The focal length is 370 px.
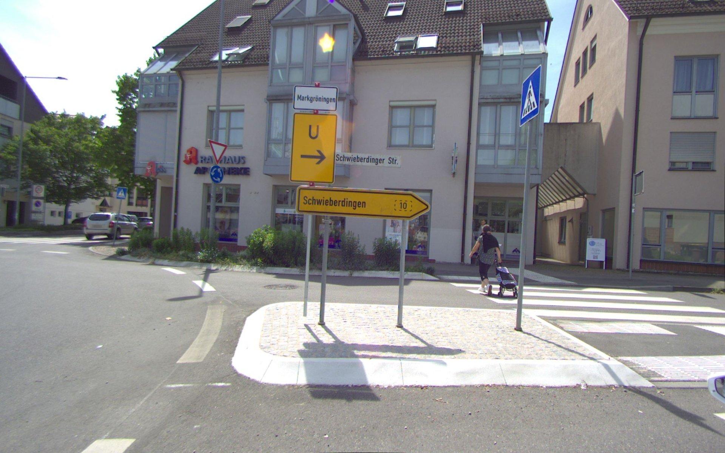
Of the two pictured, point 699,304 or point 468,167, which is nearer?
point 699,304

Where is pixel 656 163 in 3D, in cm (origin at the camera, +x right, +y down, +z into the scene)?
(1089, -238, 1391)

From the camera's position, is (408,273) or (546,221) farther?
(546,221)

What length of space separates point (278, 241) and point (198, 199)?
714 centimetres

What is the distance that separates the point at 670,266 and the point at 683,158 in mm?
3858

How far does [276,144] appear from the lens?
14931 millimetres

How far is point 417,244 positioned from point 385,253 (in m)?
3.64

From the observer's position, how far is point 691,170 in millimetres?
13666

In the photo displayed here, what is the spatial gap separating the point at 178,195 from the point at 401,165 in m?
10.00

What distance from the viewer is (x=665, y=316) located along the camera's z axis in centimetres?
631

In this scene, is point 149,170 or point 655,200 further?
point 149,170

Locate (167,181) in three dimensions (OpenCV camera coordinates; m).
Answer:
(-9.96, -2.29, 18.73)

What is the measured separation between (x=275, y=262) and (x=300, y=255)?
4.87 feet

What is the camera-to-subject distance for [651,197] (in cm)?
1395

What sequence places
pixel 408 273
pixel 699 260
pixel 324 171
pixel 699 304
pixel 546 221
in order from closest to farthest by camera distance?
1. pixel 324 171
2. pixel 699 304
3. pixel 408 273
4. pixel 699 260
5. pixel 546 221

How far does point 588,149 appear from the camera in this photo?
54.2 ft

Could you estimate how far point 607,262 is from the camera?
14.6 meters

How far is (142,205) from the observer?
5151 centimetres

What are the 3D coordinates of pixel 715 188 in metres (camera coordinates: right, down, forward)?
(12.70, -1.42, 13.49)

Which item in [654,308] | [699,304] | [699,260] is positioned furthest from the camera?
[699,260]

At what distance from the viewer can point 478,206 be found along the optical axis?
17.1m

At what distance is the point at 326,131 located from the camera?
16.1ft

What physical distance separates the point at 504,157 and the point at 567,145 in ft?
16.4
